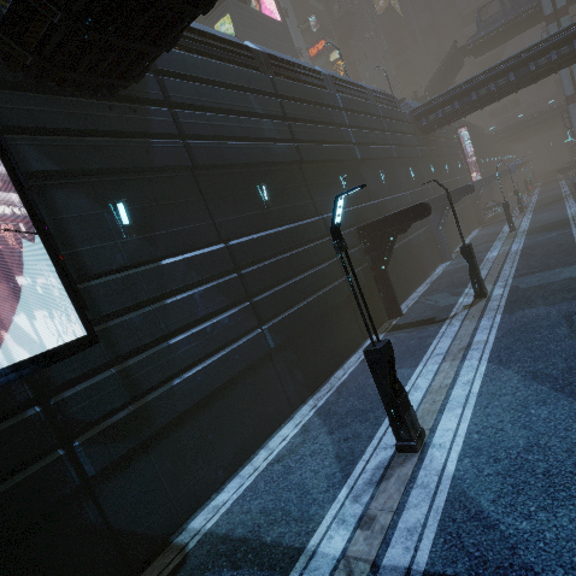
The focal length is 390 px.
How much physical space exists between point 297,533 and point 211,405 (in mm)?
4192

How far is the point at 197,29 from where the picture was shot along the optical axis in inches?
558

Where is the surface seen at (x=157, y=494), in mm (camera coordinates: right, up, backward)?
(-2882, -4638, -8748)

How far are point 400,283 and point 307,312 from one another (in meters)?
9.81

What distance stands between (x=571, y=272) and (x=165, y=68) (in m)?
16.6

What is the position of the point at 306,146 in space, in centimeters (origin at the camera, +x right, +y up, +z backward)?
(90, 614, -1710)

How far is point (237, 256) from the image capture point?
12245mm

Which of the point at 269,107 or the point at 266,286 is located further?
the point at 269,107

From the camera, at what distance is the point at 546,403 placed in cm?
771

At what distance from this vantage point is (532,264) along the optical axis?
1860 cm

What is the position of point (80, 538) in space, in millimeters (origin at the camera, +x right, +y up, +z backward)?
(-3890, -4744, -7503)

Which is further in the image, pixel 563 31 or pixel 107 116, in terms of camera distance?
pixel 563 31

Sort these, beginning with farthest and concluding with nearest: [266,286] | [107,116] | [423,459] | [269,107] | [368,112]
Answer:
[368,112]
[269,107]
[266,286]
[107,116]
[423,459]

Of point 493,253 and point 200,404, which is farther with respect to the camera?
point 493,253

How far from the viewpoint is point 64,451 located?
7.55 m

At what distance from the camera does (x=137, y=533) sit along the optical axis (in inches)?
325

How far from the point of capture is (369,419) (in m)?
10.2

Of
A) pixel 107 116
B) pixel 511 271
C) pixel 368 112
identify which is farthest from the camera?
pixel 368 112

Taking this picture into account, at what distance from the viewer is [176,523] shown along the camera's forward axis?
29.2 feet

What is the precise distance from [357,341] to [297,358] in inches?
170

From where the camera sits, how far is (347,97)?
71.9 ft

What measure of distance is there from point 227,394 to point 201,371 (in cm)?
117

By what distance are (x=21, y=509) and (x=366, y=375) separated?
9767mm
